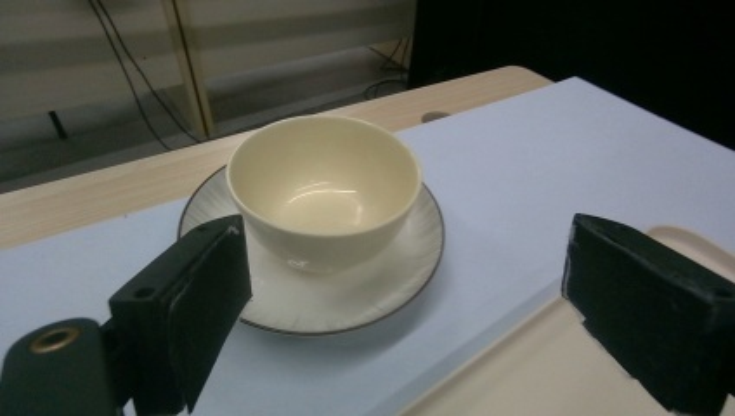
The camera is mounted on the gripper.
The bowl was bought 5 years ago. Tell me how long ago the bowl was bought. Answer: 5 years ago
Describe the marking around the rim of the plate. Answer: a thin dark line
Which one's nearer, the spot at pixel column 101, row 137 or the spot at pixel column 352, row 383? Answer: the spot at pixel column 352, row 383
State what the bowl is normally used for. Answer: It is normally used for holding food such as soup or cereal.
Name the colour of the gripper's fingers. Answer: black
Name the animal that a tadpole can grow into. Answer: a frog or toad
